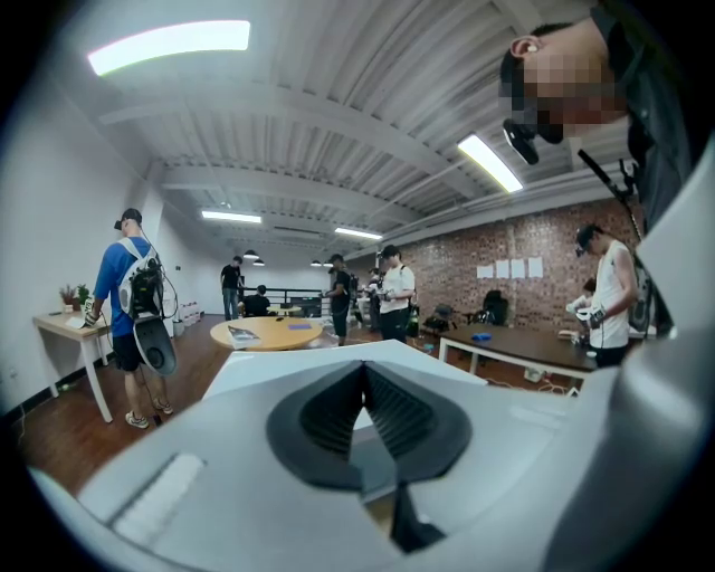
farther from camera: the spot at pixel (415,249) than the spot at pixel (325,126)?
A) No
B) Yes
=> B
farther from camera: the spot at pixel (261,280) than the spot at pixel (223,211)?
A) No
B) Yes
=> B
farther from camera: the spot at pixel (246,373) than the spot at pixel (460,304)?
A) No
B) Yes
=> A
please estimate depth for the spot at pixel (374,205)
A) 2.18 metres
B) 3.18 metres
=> B
